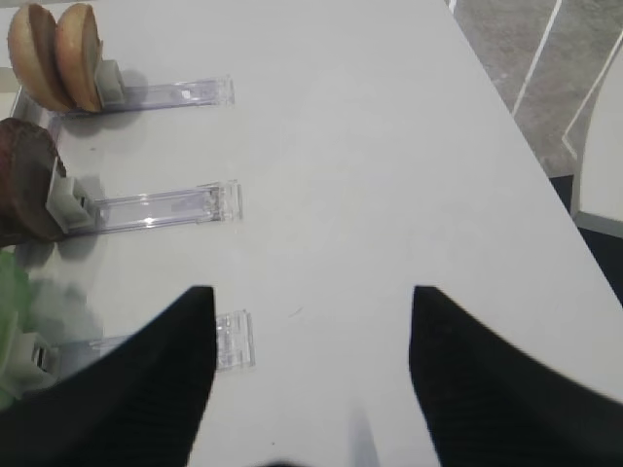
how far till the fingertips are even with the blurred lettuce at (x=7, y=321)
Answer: Roughly 0.117 meters ahead of the tips.
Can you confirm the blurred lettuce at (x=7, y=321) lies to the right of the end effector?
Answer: nope
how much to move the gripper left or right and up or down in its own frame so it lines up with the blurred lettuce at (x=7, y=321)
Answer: The gripper should go 0.165 meters to the left and 0.079 meters down.
